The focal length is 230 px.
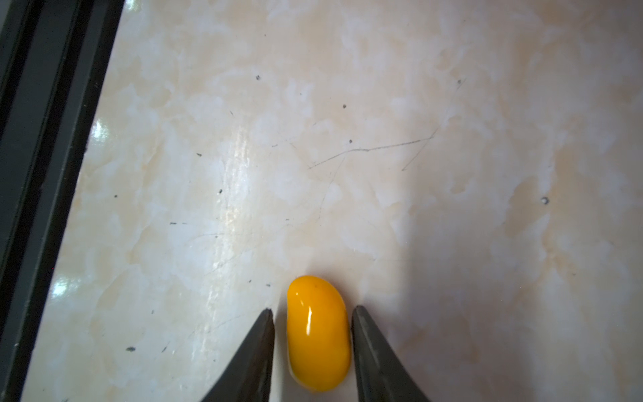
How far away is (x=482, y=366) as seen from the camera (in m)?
0.10

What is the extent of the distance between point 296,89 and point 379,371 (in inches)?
4.56

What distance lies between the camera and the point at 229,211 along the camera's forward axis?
0.361 ft

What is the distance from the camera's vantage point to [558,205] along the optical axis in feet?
0.34

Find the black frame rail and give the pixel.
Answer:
[34, 139]

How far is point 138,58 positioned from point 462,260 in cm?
19.2

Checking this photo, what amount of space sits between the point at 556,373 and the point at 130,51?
25.2 cm

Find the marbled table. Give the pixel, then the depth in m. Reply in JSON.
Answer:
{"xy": [417, 139], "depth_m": 0.111}

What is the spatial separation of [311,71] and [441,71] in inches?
2.65

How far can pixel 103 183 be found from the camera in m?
0.12

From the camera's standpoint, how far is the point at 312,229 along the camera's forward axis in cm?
10.7

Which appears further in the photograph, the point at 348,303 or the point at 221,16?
the point at 221,16

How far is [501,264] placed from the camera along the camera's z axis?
0.10m

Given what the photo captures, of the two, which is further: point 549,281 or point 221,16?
point 221,16

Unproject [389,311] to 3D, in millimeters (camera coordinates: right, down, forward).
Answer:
(34, 49, 101)

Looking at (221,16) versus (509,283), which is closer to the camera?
(509,283)

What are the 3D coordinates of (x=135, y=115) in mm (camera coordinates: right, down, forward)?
(-94, -39, 119)

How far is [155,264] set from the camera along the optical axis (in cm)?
10.8

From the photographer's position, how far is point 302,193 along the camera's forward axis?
0.11 m
